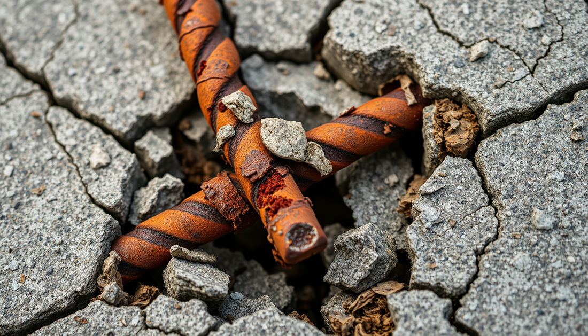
Question: Let me know the depth of the brown dried debris near (454, 128). Measure in cm. Leave out the unit.
Answer: 16.5

Question: Let me know the depth of the aggregate stone near (450, 229). Measure in cm. Leave out the unit.
Answer: 15.3

Question: Let me know the depth of the point at (444, 286). Measure in cm. Leave out the unit.
Answer: 14.3

Question: Let me know the depth of the point at (154, 99). Measure in cm. Leave out the unit.
Answer: 20.1

Question: Let me know the depth of the point at (403, 103). Measure in cm. Leave out the unit.
Answer: 17.4

Question: Let me know the depth of the point at (539, 22). Measure in cm. Leave out the unit.
Answer: 17.4

